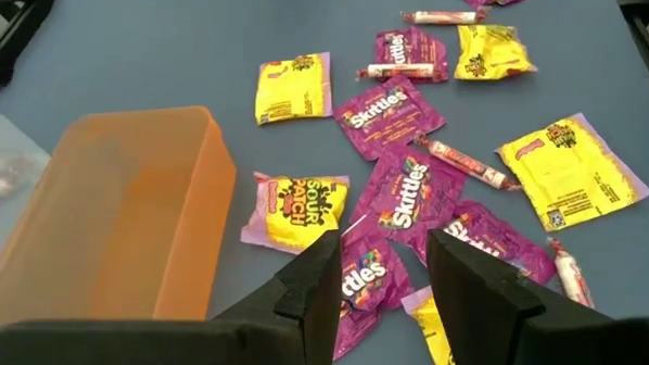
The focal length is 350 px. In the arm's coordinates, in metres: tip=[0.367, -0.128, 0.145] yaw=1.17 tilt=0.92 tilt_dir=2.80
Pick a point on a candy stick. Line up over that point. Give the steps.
Candy stick: pixel (463, 163)
Spot straight below the gripper: (385, 337)
Offset right in the picture ≈ 0.070 m
Offset up in the picture ≈ 0.126 m
Picture right, in the arm's axes = (cos(yaw), sin(yaw)) = (cos(1.17), sin(1.17)) = (0.390, 0.921)
Picture up, in the arm's axes = (-sin(yaw), cos(yaw)) = (-0.921, 0.390)
Move = offset right * picture right + offset up * picture up = 0.070 * (0.390, 0.921) + 0.126 * (-0.921, 0.390) = (-0.089, 0.114) m
New position = tip + move = (0.367, -0.128) + (-0.089, 0.114) = (0.278, -0.014) m
Length of the move = sqrt((-0.089)^2 + 0.114^2) = 0.145 m
Lined up to begin with (within 0.02 m)? 0.145 >= 0.02, so no
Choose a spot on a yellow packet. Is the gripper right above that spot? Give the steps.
Yellow packet: pixel (580, 183)
Spot straight below the gripper: (385, 337)
Offset right in the picture ≈ 0.152 m
Offset up in the picture ≈ 0.101 m
Picture right, in the arm's axes = (cos(yaw), sin(yaw)) = (cos(1.17), sin(1.17)) = (0.390, 0.921)
Picture up, in the arm's axes = (-sin(yaw), cos(yaw)) = (-0.921, 0.390)
Move = offset right * picture right + offset up * picture up = 0.152 * (0.390, 0.921) + 0.101 * (-0.921, 0.390) = (-0.034, 0.179) m
New position = tip + move = (0.367, -0.128) + (-0.034, 0.179) = (0.333, 0.051) m
Length of the move = sqrt((-0.034)^2 + 0.179^2) = 0.182 m
Lined up (within 0.02 m)? 0.182 >= 0.02, so no
